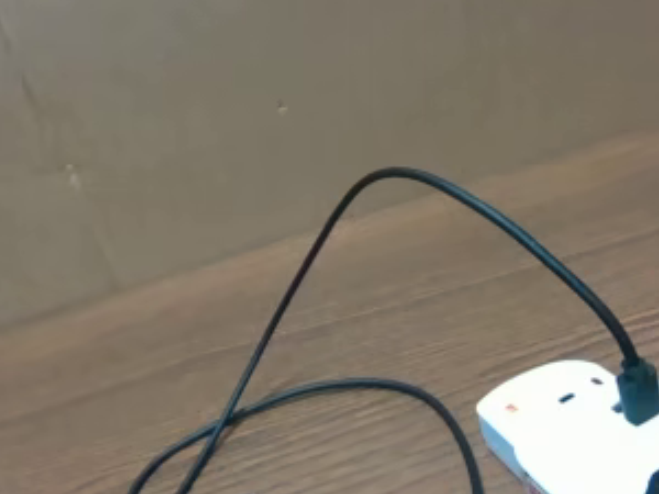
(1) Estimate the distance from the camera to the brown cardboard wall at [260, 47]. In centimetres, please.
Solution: 58.7 cm
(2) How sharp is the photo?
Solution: The photo is somewhat soft and blurry, with little fine detail.
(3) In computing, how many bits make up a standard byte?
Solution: Eight bits
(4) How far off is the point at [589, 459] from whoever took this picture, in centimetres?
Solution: 26.4 cm
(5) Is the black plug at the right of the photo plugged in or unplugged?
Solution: Plugged in
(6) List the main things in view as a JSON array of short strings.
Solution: ["black cable", "white power strip", "black plug", "wood-grain surface", "brown wall-like surface"]
